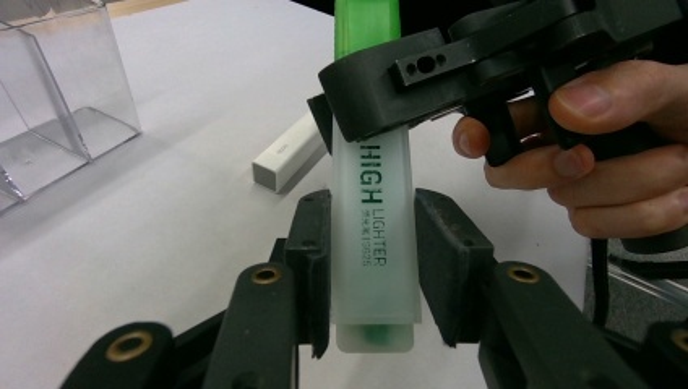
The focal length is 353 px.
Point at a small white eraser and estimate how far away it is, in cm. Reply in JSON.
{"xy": [291, 151], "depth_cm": 22.8}
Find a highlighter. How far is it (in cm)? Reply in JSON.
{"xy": [375, 234], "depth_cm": 8.7}
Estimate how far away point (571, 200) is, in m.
0.145
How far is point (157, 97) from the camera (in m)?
0.288
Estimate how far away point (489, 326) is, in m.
0.069
